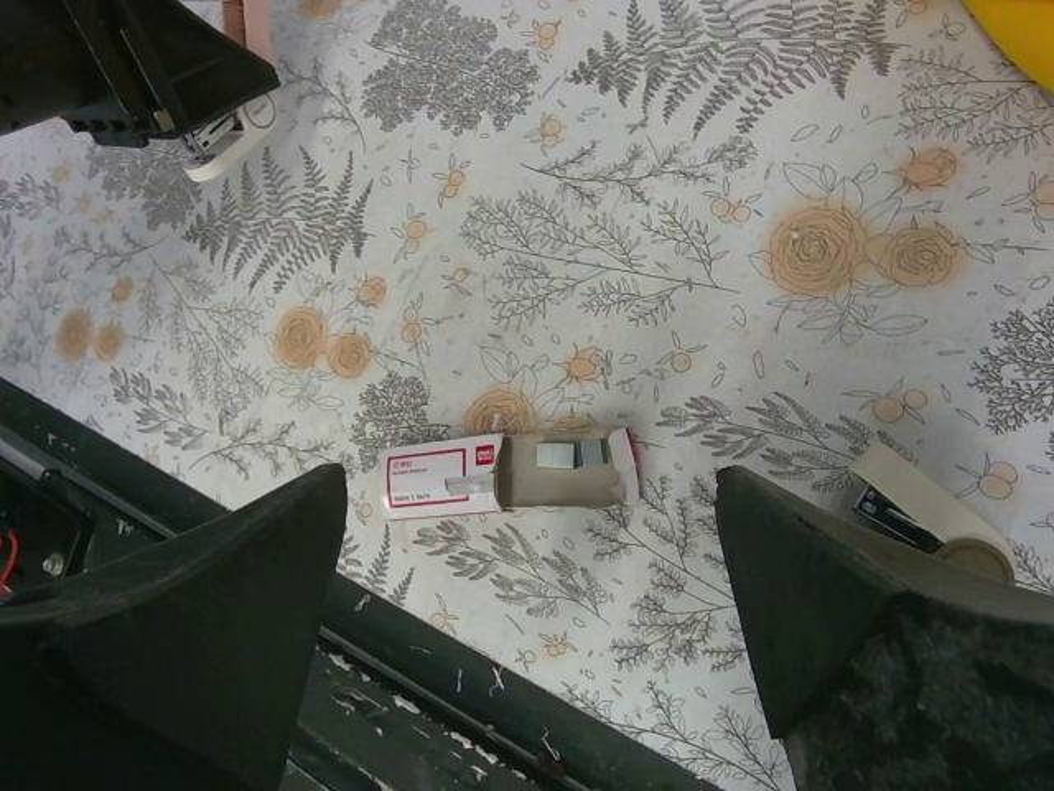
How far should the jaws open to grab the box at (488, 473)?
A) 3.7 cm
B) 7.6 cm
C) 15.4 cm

A)

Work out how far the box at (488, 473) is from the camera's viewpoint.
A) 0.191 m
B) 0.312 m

B)

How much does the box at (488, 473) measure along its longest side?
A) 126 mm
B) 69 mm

A)

